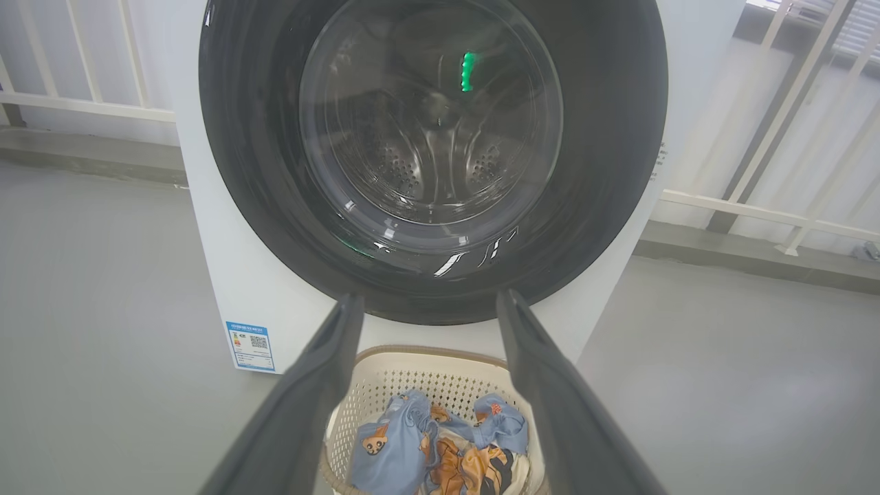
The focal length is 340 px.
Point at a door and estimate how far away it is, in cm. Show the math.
Position in the image: (605, 172)
Endpoints: (216, 162), (654, 162)
Span in the image = 654 - 216 = 438 px
True span: about 48.7 cm
Distance = focal length * true span / span in the image = 340 * 48.7 / 438 = 37.8 cm
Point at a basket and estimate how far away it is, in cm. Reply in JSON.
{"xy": [413, 371], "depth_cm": 57.1}
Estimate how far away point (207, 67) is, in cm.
33.3
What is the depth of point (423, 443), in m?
0.480
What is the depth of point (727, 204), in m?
1.388
